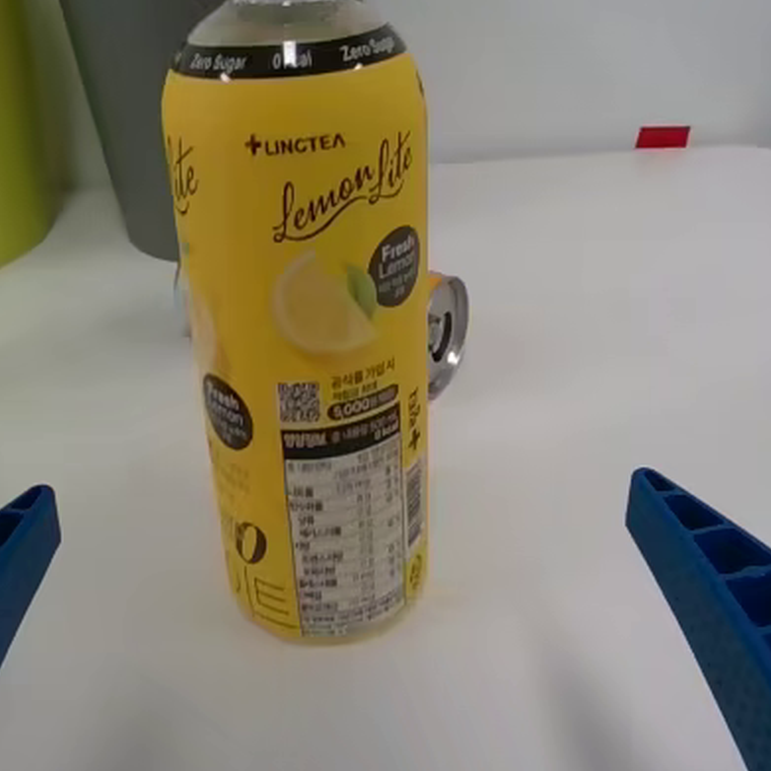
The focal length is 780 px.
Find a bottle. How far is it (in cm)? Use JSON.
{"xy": [296, 148], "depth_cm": 15.8}
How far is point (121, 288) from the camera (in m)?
0.454
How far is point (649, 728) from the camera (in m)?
0.199
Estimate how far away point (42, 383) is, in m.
0.364
